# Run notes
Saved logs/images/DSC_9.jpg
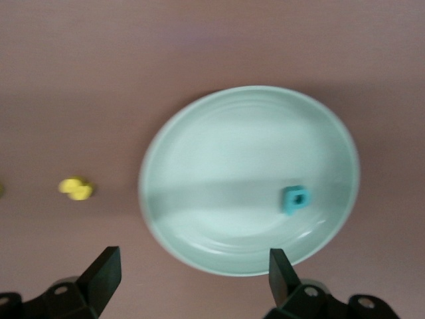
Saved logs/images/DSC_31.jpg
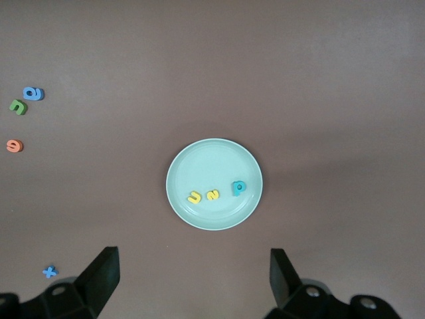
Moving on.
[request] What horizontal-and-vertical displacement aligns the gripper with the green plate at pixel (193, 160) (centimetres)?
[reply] Go 2.8 cm left and 1.6 cm up.
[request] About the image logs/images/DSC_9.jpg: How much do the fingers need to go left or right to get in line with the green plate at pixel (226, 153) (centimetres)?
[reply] 2.3 cm right or so.
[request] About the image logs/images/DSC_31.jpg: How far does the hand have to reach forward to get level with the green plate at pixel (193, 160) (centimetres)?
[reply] Close to 37.7 cm.
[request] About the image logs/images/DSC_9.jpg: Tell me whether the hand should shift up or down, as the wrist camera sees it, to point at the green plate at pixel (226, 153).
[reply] I'd say up.
